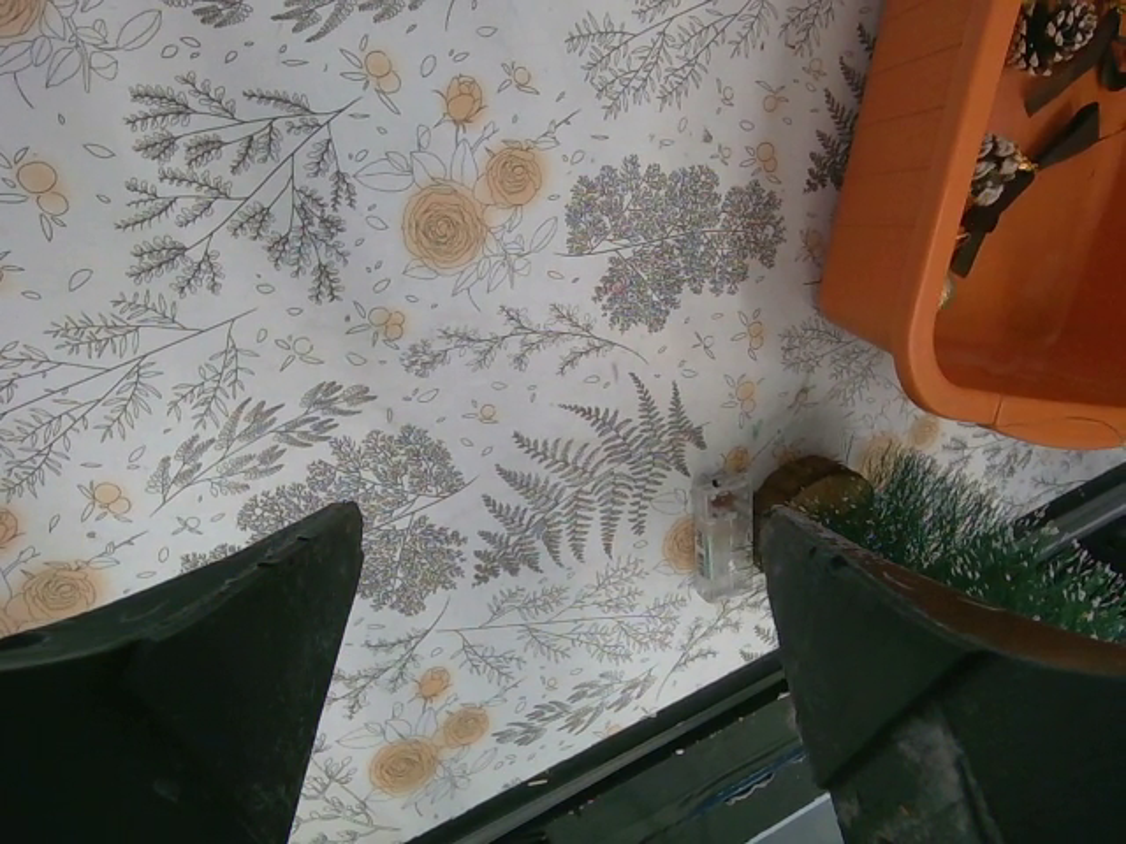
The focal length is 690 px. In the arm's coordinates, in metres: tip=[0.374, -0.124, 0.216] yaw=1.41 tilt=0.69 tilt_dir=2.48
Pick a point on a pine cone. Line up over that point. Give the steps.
Pine cone: pixel (1052, 30)
Where the gripper would land: (406, 363)
Gap right in the image ≈ 0.354 m
Gap up in the image ≈ 0.175 m
Image right, in the arm's axes = (cos(yaw), sin(yaw)) = (cos(1.41), sin(1.41)) = (0.160, 0.987)
Image up, in the arm's axes = (-sin(yaw), cos(yaw)) = (-0.987, 0.160)
Move = gap right · image right + gap up · image up = 0.354 · (0.160, 0.987) + 0.175 · (-0.987, 0.160) = (-0.116, 0.377) m
New position = tip + move = (0.374, -0.124) + (-0.116, 0.377) = (0.258, 0.253) m
Distance to move = √((-0.116)² + 0.377²) = 0.394 m
Lined up to begin with (within 0.02 m)? 0.394 ≥ 0.02, so no
